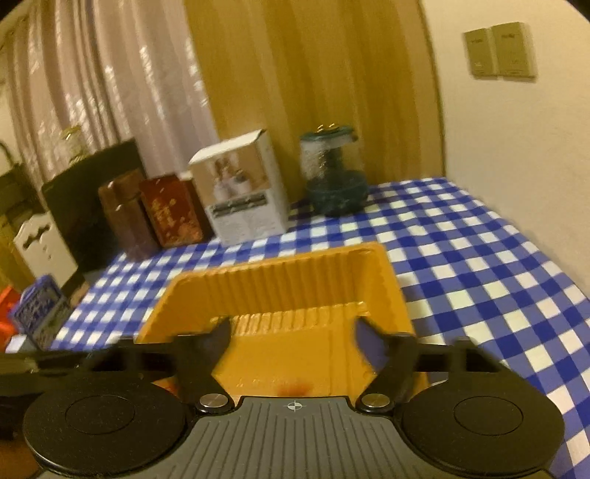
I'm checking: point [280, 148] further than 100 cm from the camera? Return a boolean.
False
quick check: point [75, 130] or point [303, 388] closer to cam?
That would be point [303, 388].
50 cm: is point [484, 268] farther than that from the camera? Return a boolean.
False
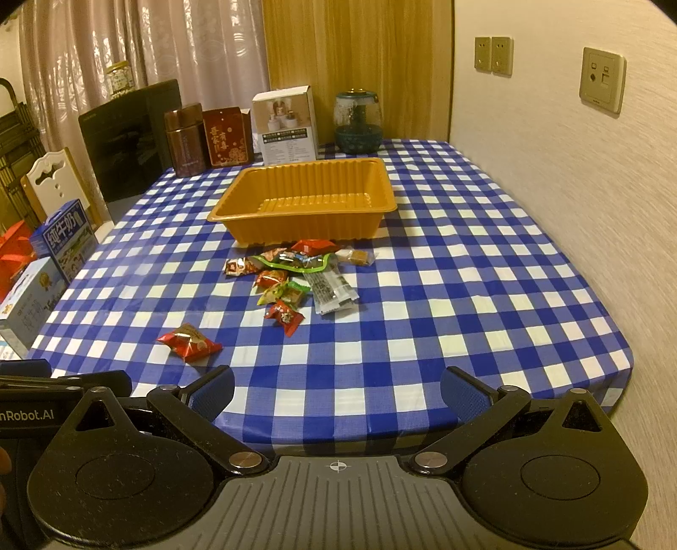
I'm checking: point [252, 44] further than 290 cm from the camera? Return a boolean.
False
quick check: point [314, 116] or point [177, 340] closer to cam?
That would be point [177, 340].
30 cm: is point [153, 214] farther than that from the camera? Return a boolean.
True
